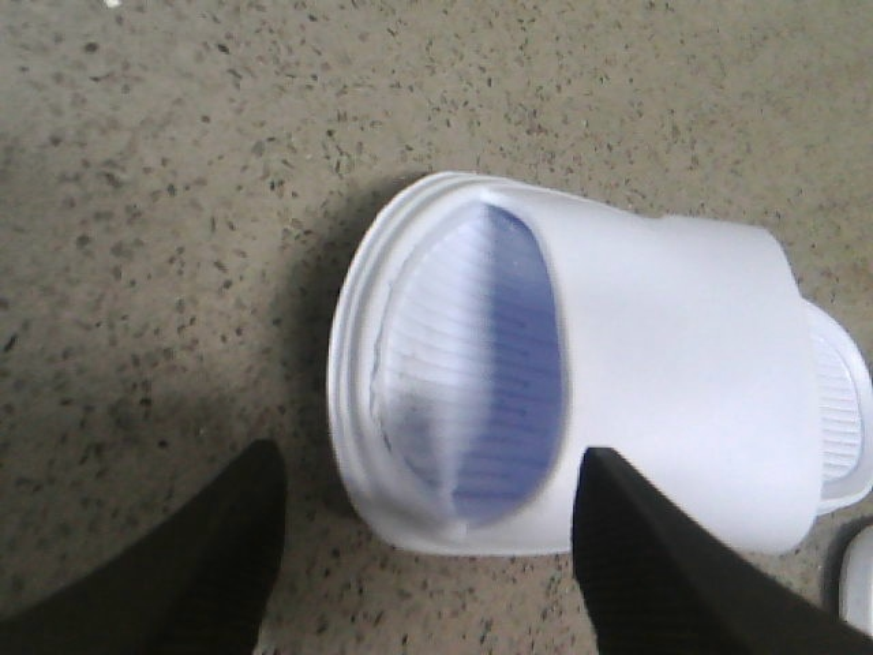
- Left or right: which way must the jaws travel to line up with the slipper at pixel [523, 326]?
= right
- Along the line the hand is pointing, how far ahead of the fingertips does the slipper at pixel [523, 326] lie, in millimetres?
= 55
